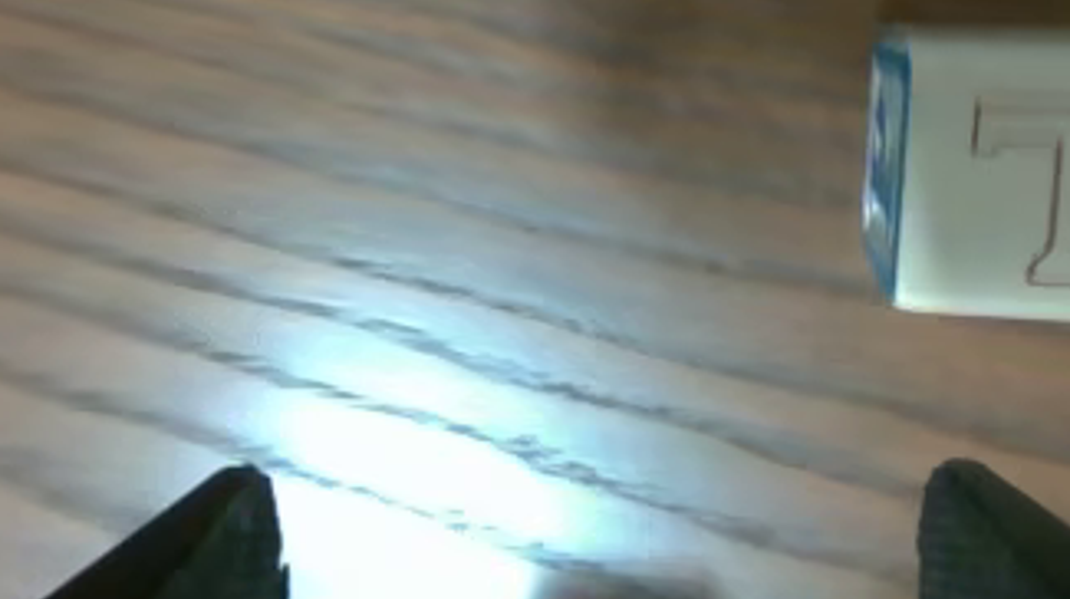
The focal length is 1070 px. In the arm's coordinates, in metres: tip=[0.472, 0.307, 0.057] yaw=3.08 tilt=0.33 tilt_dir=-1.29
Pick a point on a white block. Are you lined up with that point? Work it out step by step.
White block: pixel (1032, 139)
Going straight down, the gripper lands at: (637, 345)
Offset right in the picture ≈ 0.045 m
Offset up in the picture ≈ 0.035 m
Picture right, in the arm's axes = (cos(yaw), sin(yaw)) = (cos(3.08), sin(3.08)) = (-0.998, 0.062)
Picture up, in the arm's axes = (-sin(yaw), cos(yaw)) = (-0.062, -0.998)
Move = offset right × picture right + offset up × picture up = 0.045 × (-0.998, 0.062) + 0.035 × (-0.062, -0.998) = (-0.047, -0.032) m
Goal = tip + move = (0.472, 0.307) + (-0.047, -0.032) = (0.425, 0.275) m
Length of the move = √((-0.047)² + (-0.032)²) = 0.057 m
Lined up (within 0.02 m)? 0.057 ≥ 0.02, so no
